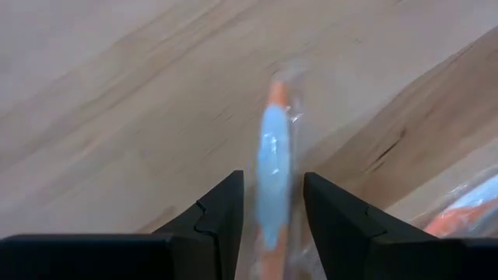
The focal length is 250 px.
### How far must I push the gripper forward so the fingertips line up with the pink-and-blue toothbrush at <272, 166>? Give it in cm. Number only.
0.8

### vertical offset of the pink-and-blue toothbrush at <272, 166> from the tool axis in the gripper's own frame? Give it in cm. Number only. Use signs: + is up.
0.6

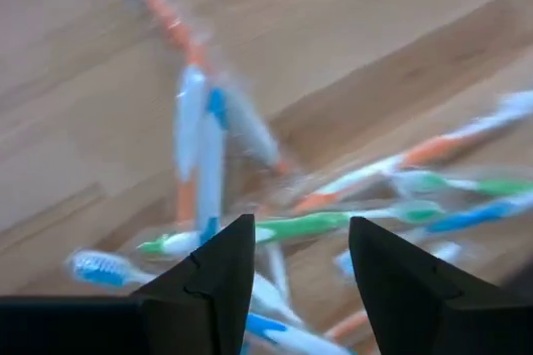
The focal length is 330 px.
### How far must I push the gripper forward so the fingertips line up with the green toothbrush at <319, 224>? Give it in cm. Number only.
8.1

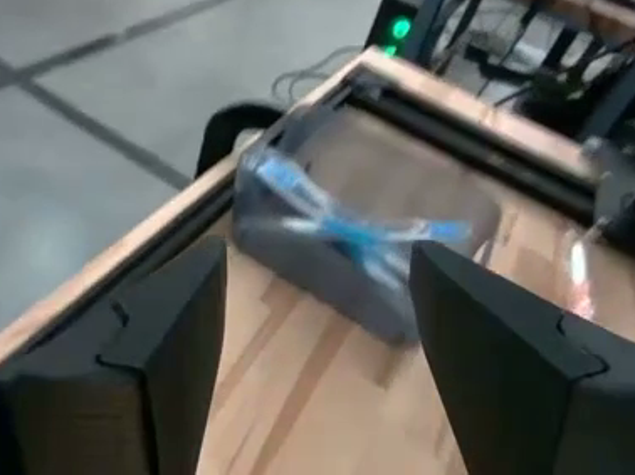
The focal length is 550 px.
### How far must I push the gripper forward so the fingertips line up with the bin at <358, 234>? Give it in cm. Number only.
30.7

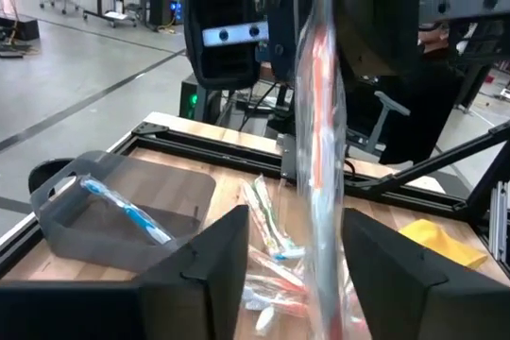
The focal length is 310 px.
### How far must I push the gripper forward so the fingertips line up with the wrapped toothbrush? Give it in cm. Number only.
0.6

